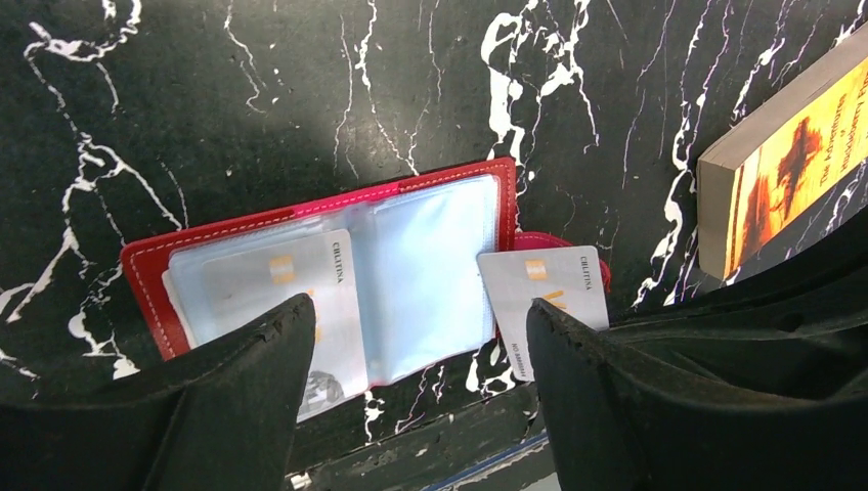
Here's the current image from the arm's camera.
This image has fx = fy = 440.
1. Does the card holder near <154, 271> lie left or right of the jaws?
The answer is left.
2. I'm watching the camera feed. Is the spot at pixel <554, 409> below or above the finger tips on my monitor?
The spot at pixel <554, 409> appears below the finger tips in the image.
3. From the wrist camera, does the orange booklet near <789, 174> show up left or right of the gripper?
Easy: right.
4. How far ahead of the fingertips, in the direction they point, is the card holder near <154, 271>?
That'd be 0.9 cm.
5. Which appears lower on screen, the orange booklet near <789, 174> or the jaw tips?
In the picture, the jaw tips appear lower than the orange booklet near <789, 174>.
